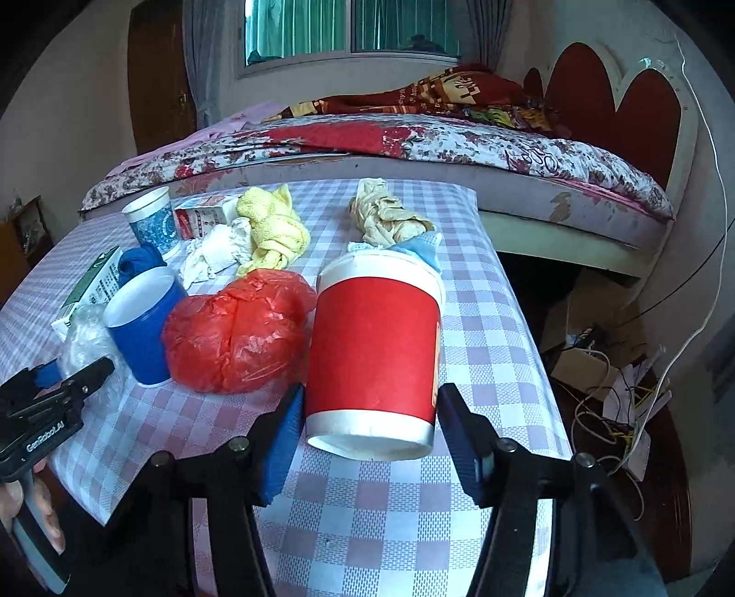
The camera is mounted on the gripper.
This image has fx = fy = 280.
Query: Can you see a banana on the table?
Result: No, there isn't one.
Query: depth from camera for the red plastic bag at column 234, row 330
In inches, please. Digits only.
Result: 5.1
Query: What's the range from the camera to the bed at column 414, row 142 in inches? Digits only.
Result: 18.1
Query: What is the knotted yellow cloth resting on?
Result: The checkered tablecloth.
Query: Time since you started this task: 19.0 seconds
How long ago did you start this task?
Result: 19.0 seconds ago.
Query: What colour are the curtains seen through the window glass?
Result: They are green.
Query: How much distance lies between the beige rag at column 386, row 216 and the red plastic bag at column 234, row 330, point to point in inches? Digits only.
Result: 6.8
